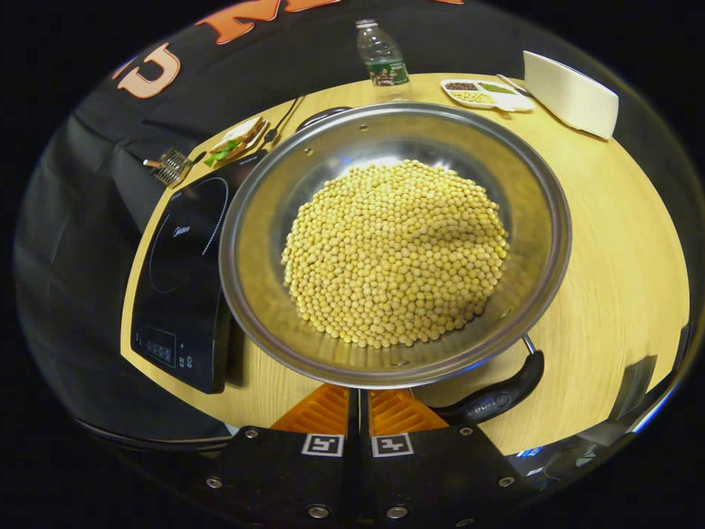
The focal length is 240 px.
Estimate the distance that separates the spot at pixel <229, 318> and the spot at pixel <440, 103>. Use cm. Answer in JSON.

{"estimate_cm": 48.5}

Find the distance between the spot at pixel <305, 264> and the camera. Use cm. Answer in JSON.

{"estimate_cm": 20.9}

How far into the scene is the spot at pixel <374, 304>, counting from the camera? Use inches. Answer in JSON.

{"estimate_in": 6.9}

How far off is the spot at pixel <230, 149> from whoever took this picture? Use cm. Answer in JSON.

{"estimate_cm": 39.3}

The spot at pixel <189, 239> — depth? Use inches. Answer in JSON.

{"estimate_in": 10.2}

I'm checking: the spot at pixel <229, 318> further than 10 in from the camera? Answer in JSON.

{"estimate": false}

